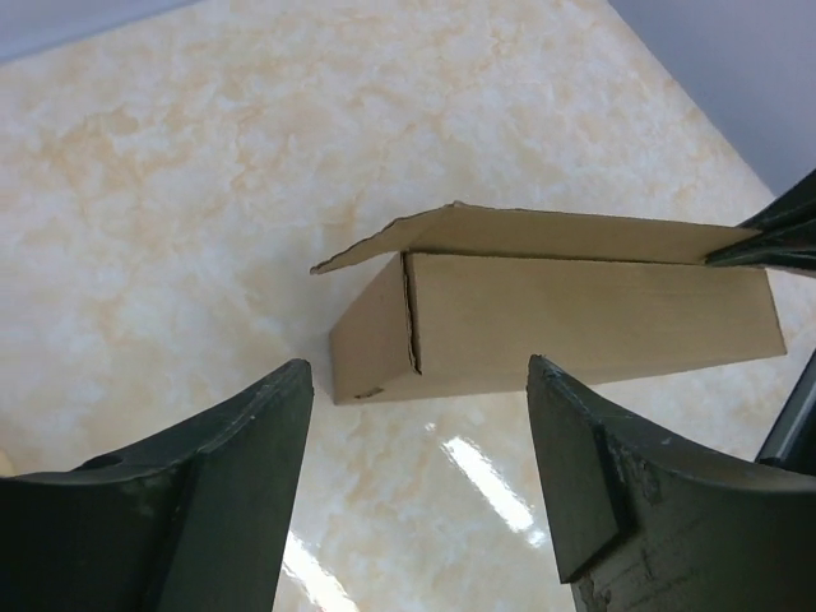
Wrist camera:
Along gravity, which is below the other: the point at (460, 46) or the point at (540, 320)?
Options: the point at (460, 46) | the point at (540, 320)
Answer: the point at (460, 46)
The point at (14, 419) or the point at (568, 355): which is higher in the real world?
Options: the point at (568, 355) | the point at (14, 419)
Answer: the point at (568, 355)
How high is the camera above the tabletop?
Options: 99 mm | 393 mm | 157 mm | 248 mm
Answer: 393 mm
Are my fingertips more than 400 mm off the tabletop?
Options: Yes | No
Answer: No
